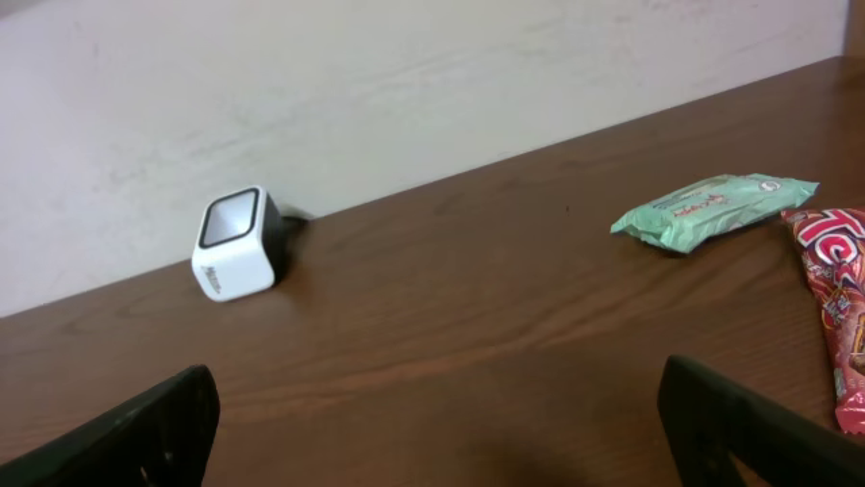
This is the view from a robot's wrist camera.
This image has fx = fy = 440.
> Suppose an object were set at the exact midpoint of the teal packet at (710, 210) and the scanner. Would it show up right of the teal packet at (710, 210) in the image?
no
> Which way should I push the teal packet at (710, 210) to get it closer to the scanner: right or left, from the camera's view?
left
